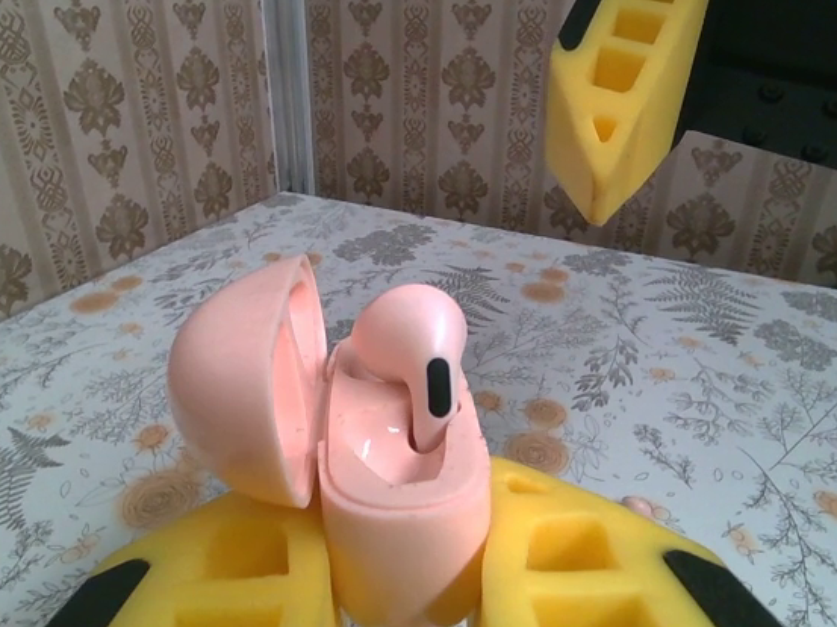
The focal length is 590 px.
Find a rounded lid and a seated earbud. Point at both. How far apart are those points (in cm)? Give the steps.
Rounded lid: at (245, 380), depth ≈ 6.0 cm
Seated earbud: at (420, 355), depth ≈ 7.8 cm
Offset across the image ≈ 1.9 cm
Depth offset = 7.8 - 6.0 = 1.8 cm
Total distance = sqrt(offset across the image^2 + depth offset^2) = sqrt(1.9^2 + 1.8^2) = 2.6 cm
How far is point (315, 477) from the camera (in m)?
0.07
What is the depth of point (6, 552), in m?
0.30
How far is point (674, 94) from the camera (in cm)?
14.3
